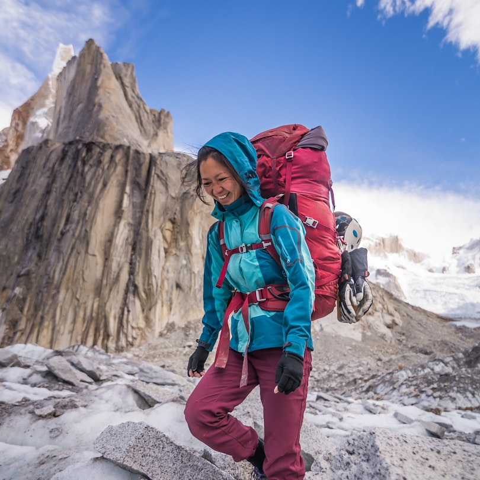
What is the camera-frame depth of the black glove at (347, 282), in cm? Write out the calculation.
Opposite edges: (348, 252), (345, 323)
True size across the line of sight ≈ 37.6 cm
Size in the image = √((348 − 345)² + (323 − 252)²) = 71 px
Focal length ≈ 380 px
Depth = focal length × true size / size in the image = 380 × 37.6 / 71 = 201.2 cm
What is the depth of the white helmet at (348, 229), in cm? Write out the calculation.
Opposite edges: (337, 211), (355, 249)
True size across the line of sight ≈ 26.9 cm
Size in the image = √((355 − 337)² + (249 − 211)²) = 42 px
Depth = focal length × true size / size in the image = 380 × 26.9 / 42 = 243.4 cm
